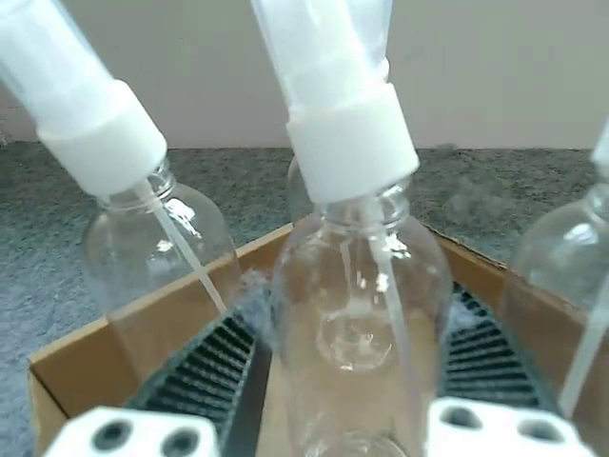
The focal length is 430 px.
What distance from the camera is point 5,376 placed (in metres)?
0.197

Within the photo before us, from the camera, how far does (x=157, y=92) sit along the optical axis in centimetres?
36.4

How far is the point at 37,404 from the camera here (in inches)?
5.37

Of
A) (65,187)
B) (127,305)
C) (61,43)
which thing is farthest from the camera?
(65,187)

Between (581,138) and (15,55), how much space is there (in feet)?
1.083

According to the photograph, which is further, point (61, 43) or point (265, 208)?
point (265, 208)

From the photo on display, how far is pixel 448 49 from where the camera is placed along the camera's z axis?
0.944ft

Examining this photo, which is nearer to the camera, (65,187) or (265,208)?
(265,208)

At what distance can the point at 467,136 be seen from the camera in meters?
0.318

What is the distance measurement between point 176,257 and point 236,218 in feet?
0.551

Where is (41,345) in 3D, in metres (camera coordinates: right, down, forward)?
(-0.128, 0.058, 0.210)

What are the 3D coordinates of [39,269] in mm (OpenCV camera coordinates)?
(-159, 26, 260)

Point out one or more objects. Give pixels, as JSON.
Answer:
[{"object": "capped bottle", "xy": [362, 239]}]

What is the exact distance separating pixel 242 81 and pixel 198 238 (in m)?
0.249

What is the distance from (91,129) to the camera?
0.093 m

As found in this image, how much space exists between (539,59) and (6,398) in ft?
1.139

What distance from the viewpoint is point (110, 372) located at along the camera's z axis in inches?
6.52

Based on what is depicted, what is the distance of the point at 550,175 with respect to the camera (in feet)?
0.934
